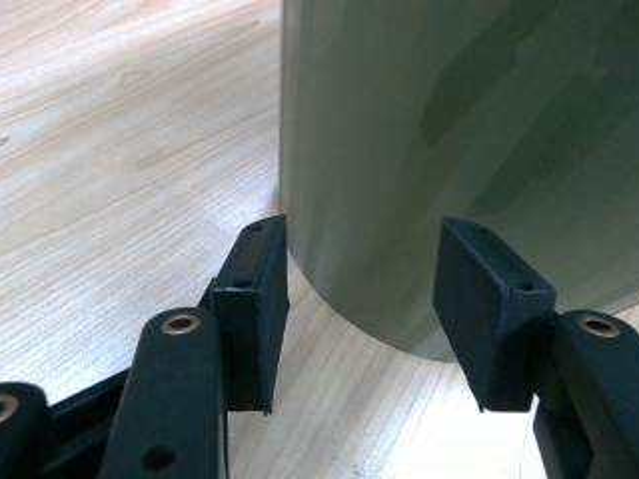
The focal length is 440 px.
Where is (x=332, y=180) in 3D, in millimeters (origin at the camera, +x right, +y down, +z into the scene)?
(4, -19, 140)

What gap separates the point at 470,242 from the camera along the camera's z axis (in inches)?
3.53

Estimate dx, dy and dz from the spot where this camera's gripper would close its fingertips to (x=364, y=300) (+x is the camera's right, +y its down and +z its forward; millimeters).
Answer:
(7, 16, 56)

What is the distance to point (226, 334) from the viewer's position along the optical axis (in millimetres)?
77

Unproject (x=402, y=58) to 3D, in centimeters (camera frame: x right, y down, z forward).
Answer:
(1.9, -4.1, 9.7)

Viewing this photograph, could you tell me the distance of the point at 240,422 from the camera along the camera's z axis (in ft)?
0.52

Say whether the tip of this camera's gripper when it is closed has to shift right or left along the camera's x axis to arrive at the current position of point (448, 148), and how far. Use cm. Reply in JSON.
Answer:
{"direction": "right", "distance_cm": 2.1}

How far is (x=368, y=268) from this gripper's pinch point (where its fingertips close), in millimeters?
42

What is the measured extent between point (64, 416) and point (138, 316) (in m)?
0.12

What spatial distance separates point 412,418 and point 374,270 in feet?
0.21

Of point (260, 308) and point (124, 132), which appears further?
point (124, 132)

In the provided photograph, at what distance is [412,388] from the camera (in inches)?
6.92

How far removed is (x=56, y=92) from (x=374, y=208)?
0.658 ft

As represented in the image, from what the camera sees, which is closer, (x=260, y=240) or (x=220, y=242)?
(x=260, y=240)

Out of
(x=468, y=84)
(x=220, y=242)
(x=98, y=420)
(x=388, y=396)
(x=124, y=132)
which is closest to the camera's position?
(x=98, y=420)

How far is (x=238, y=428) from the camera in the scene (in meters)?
0.16

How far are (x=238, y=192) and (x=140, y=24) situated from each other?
14.9cm

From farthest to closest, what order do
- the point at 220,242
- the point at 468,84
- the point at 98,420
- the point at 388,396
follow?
the point at 220,242, the point at 388,396, the point at 468,84, the point at 98,420

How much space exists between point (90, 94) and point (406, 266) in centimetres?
20.1

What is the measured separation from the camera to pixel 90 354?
0.16 metres

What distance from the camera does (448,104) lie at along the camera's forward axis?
99 millimetres

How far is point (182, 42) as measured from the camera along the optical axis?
0.27m

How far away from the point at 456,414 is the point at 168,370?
0.14 meters

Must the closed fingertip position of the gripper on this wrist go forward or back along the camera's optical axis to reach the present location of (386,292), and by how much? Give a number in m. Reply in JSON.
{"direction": "forward", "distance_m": 0.044}

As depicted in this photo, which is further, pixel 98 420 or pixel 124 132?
pixel 124 132

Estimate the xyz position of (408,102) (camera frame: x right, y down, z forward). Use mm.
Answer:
(21, -33, 104)

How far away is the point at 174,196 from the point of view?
20.8cm
